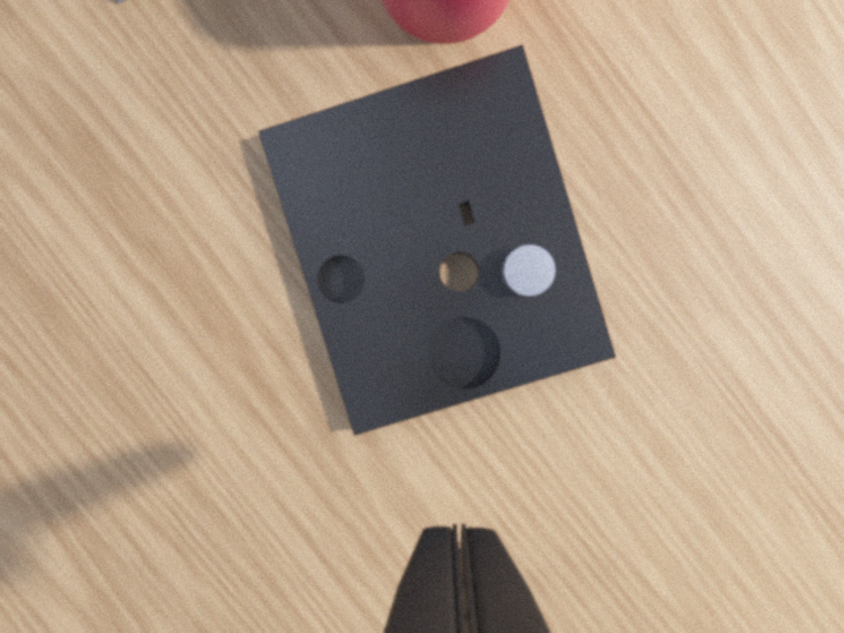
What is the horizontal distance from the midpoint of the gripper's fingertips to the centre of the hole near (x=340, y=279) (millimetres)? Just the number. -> 84
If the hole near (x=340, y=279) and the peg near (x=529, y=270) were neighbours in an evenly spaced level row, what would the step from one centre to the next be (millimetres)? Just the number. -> 84
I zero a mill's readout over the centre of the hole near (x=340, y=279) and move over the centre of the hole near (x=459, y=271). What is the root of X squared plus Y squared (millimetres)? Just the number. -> 55
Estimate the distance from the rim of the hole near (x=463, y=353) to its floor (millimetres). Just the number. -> 7
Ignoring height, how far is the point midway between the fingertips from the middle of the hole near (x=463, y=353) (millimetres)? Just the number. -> 35
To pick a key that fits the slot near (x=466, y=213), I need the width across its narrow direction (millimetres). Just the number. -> 5
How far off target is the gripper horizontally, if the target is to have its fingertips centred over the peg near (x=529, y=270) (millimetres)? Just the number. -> 79
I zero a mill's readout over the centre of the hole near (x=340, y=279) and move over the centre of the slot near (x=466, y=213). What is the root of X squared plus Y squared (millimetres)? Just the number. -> 65
